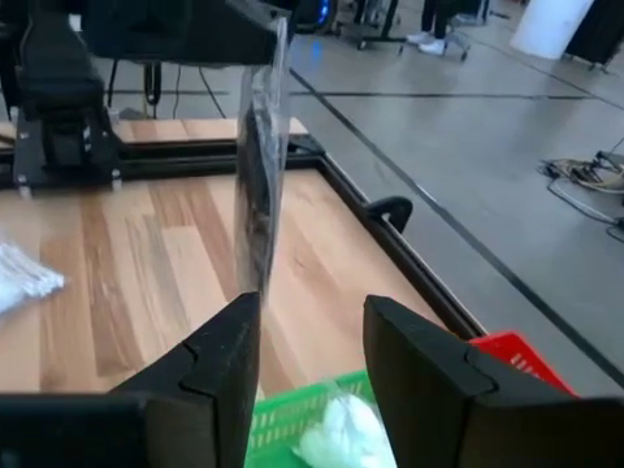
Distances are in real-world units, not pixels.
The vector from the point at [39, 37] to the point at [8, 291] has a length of 26.4 centimetres.
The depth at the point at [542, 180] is 312.3 centimetres.
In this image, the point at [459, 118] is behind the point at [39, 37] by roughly 335.9 centimetres.
